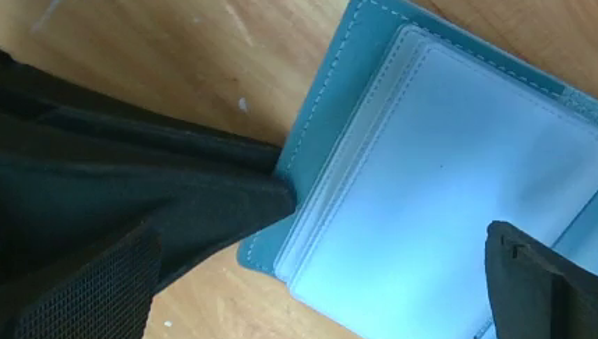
In this image, the depth of the point at (523, 204) is roughly 15 cm.
The distance between the lens and the point at (92, 278) is 11 cm.
Given the point at (351, 83) and the point at (207, 307), the farther one from the lens is the point at (207, 307).
